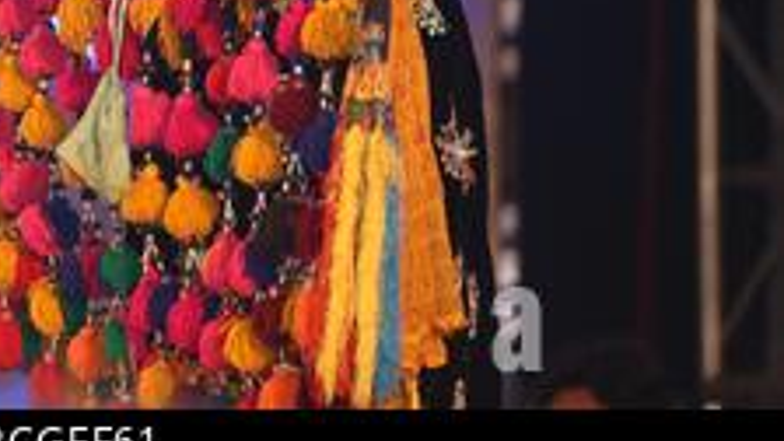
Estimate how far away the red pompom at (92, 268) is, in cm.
615.2
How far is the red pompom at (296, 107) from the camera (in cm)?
571.5
